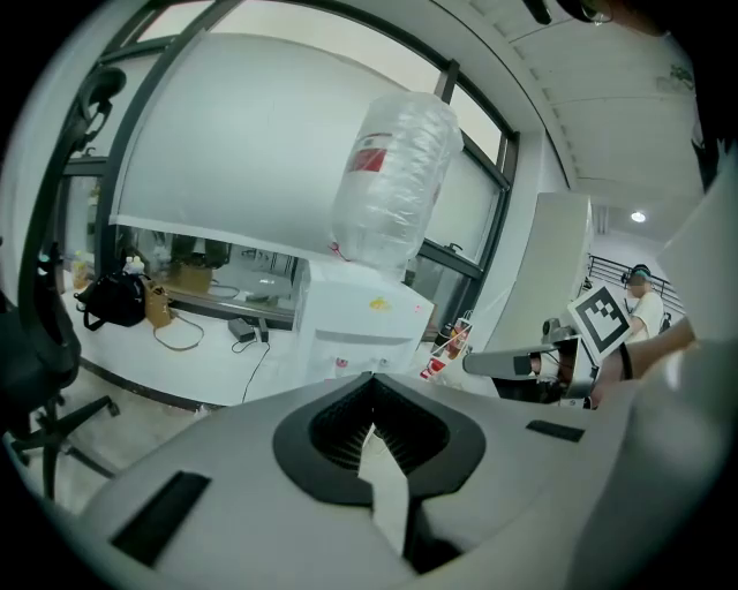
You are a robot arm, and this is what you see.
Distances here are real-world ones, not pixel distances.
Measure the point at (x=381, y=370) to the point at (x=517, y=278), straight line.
approx. 134.5cm
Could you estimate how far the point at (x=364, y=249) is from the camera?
approx. 38.1cm
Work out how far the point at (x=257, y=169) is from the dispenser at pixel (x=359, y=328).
approx. 87.7cm
